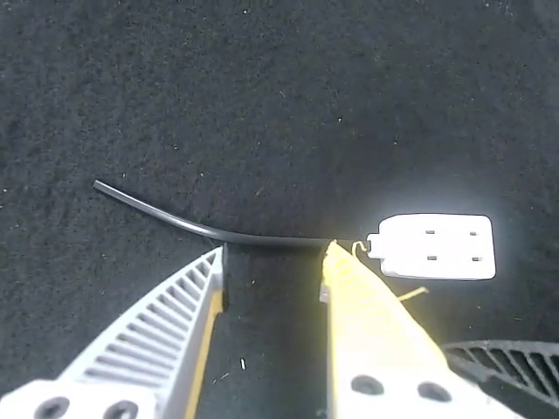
The camera's distance to pixel (352,161) comes out to 20cm.
Pixel (134,61) sits 20cm from the camera.
By my estimate, pixel (528,45) is 24cm from the camera.
Pixel (382,31) is at a depth of 23cm.
The estimated depth of pixel (287,175) from the camera is 20cm.
The range from the camera to pixel (418,17) is 24cm.
